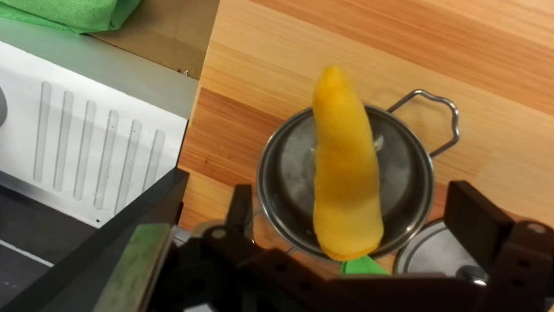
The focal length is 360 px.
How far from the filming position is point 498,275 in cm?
8.0

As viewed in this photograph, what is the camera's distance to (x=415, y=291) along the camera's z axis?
8.6 cm

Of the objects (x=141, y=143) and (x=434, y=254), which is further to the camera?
(x=141, y=143)

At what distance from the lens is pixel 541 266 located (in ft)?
0.273

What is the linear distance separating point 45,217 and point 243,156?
0.170 metres

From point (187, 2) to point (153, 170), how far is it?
0.530 ft

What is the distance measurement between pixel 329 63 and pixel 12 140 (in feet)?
0.840

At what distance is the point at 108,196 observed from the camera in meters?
0.286

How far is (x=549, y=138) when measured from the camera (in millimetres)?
196

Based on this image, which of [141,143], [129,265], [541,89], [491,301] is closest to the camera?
[491,301]

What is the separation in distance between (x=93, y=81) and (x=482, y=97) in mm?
254

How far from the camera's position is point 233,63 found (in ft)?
0.746

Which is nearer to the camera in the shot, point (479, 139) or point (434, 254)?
point (479, 139)

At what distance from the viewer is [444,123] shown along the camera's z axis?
20.7 centimetres

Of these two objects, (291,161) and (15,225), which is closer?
(291,161)

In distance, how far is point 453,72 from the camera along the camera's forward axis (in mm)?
197

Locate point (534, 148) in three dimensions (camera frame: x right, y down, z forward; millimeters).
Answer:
(148, -4, 199)

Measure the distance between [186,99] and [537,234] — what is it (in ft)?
0.808

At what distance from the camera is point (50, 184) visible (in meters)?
0.295

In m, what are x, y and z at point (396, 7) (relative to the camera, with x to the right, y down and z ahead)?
(0.065, -0.081, 0.193)

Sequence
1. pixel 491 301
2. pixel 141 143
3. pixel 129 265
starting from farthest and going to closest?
pixel 141 143 > pixel 129 265 > pixel 491 301

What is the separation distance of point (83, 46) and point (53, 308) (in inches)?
9.53

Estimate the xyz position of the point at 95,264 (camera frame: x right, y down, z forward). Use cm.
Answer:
(-9.1, 5.5, 18.5)
